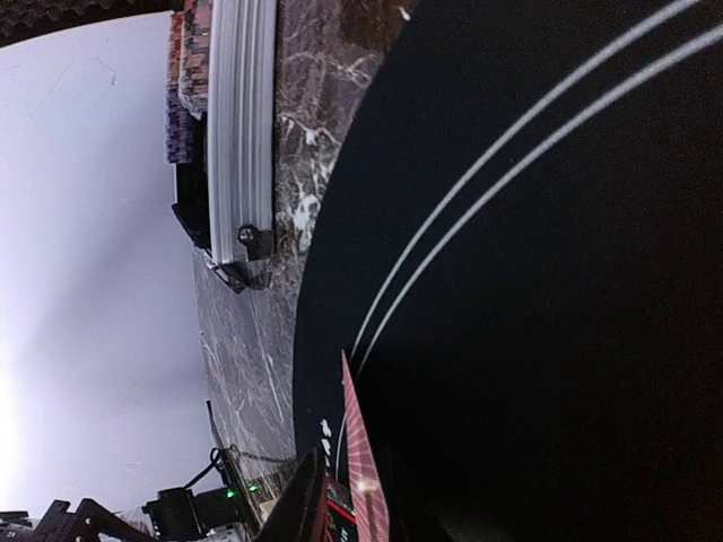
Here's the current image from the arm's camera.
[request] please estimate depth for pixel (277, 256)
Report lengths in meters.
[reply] 0.201 meters or so.
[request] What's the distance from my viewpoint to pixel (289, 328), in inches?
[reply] I'd estimate 7.8 inches.
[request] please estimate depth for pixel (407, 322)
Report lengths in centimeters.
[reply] 10.6 centimeters, roughly.
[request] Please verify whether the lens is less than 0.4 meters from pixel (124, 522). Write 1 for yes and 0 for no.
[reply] 1
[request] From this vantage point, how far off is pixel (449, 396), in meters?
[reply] 0.093 meters from the camera.
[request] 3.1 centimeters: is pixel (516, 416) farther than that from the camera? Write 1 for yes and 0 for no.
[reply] 1
